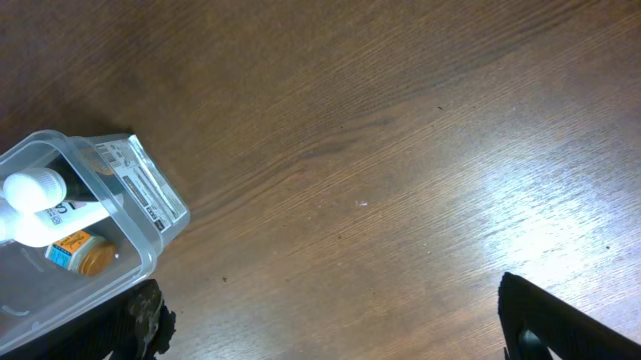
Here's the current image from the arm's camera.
**Question:** I need the approach-axis distance from the fingertips to the white cap at pixel (34, 186). [cm]
**Answer:** 13

**Question:** how far do I still have to push forward to be even with the white bottle at pixel (36, 229)
[cm]
**Answer:** 14

**Question:** Could you tell me how far to the left or right the white bottle at pixel (36, 229) is from the fingers in cm?
**Answer:** left by 22

**Question:** If you want to line up with the white cap at pixel (34, 186), is it a left or a right move?
**Answer:** left

